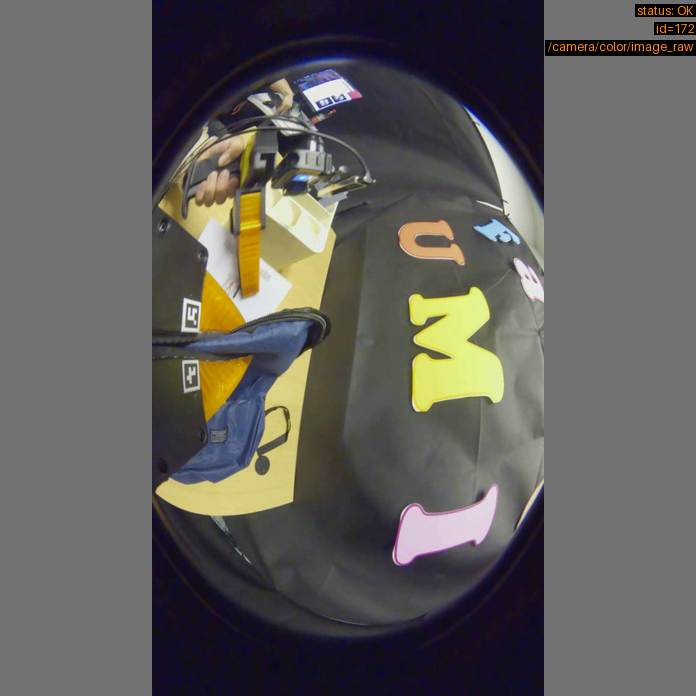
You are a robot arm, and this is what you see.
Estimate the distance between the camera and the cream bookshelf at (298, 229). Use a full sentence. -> The cream bookshelf at (298, 229) sits 35.6 cm from the camera.
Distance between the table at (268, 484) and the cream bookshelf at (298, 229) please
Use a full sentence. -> The cream bookshelf at (298, 229) lies at a distance from the table at (268, 484) of about 64.5 cm.
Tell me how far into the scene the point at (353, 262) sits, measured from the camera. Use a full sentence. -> The camera is separated from the point at (353, 262) by 76.7 cm.
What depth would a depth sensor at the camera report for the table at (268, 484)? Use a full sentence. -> Along the camera's viewing axis, the table at (268, 484) is 40.4 cm out.
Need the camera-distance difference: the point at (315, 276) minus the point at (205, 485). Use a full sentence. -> Relative to the camera, the point at (315, 276) is deeper than the point at (205, 485) by 49.3 cm.
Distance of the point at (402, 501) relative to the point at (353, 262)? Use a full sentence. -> As the crow flies, the point at (353, 262) to the point at (402, 501) is 83.7 cm.
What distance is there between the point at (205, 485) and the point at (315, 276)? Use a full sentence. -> A straight line from the point at (205, 485) to the point at (315, 276) would be 77.9 cm long.
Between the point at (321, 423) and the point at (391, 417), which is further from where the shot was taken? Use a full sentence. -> Of the point at (391, 417) and the point at (321, 423), the one with the larger depth is the point at (321, 423).
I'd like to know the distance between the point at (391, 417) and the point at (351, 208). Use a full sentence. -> Measured point to point, the point at (391, 417) and the point at (351, 208) are 109.6 cm apart.
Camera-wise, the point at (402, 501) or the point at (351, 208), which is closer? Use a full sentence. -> Looking at the point at (402, 501) and the point at (351, 208), the camera sits closer to the point at (402, 501).
